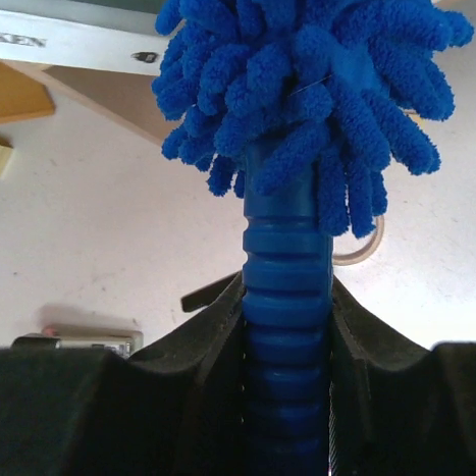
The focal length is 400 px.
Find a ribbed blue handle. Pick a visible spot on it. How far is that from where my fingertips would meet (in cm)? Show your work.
Where the fingertips would meet: at (285, 279), depth ≈ 14.9 cm
Ribbed blue handle: at (286, 269), depth ≈ 10.6 cm
Ahead = object depth − fingertip depth = 10.6 − 14.9 = -4.3 cm
Right of the fingertips ≈ 0.1 cm
Down from the fingertips ≈ -0.8 cm
Total distance = √(ahead² + right² + down²) = √((-4.3)² + 0.1² + (-0.8)²) = 4.4 cm
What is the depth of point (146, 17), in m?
0.21
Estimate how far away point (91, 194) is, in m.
0.55
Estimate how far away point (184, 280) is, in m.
0.51
